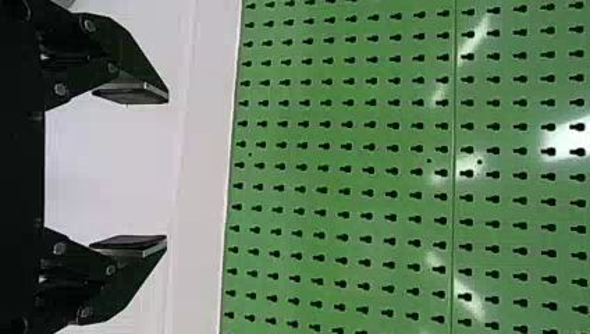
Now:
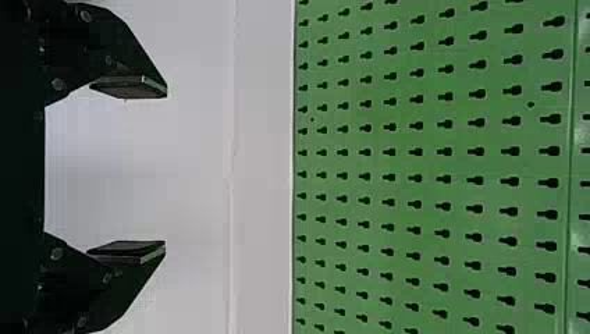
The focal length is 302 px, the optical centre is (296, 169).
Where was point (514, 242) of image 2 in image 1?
[392, 265]
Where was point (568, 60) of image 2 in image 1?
[426, 132]
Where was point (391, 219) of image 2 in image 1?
[301, 248]
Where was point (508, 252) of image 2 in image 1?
[389, 273]
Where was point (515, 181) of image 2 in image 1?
[394, 217]
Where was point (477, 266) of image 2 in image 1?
[367, 287]
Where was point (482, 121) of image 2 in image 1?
[372, 169]
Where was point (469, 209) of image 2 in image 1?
[362, 239]
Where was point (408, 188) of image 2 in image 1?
[314, 221]
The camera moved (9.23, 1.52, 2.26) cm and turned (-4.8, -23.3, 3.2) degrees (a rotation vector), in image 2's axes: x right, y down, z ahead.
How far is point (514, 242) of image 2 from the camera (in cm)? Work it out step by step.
In image 1: (392, 265)
Lens distortion: small
Without the rotation = (392, 265) rotated by (4.8, 23.3, -3.2) degrees = (559, 248)
Parallax in x = 559 − 514 = 45 px
Pixels from centre = 559 − 296 = 263 px
Depth = (focal length × move right − pixels from centre × move ahead) / parallax = (302 × 9.23 − 263 × 2.26) / 45 = (2787.46 − 594.38) / 45 = 2193.08 / 45 = 48.7 cm
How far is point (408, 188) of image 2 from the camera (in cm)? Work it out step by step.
In image 1: (314, 221)
Lens distortion: small
Without the rotation = (314, 221) rotated by (4.8, 23.3, -3.2) degrees = (450, 195)
Parallax in x = 450 − 408 = 42 px
Pixels from centre = 450 − 296 = 154 px
Depth = (focal length × move right − pixels from centre × move ahead) / parallax = (302 × 9.23 − 154 × 2.26) / 42 = (2787.46 − 348.04) / 42 = 2439.42 / 42 = 58.1 cm
